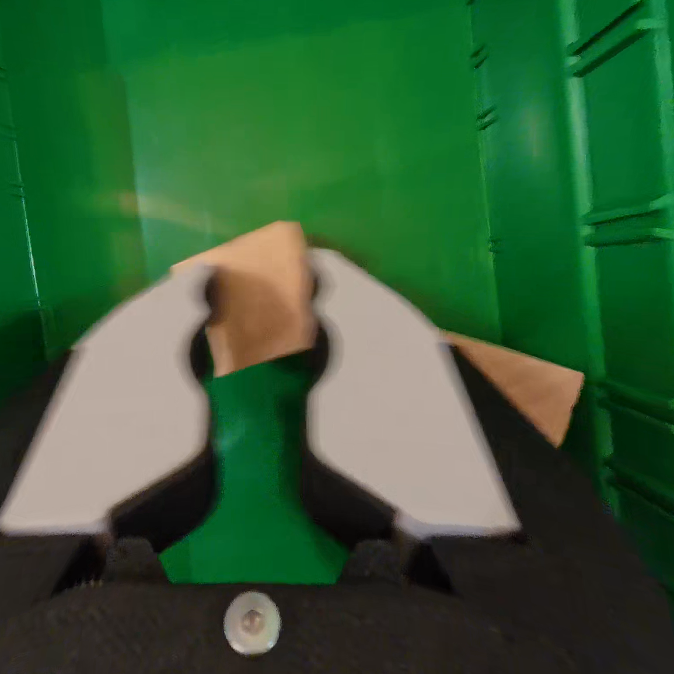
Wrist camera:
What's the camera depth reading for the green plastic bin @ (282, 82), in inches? about 6.8 in
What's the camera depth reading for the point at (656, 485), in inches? about 5.4 in
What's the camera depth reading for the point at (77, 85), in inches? about 6.5 in
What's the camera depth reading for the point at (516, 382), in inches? about 5.8 in
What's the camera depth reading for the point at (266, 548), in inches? about 7.8 in
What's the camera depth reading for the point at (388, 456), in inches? about 3.0 in
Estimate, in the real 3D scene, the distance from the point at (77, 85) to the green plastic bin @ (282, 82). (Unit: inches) about 3.2 in
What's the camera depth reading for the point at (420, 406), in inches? about 3.3 in
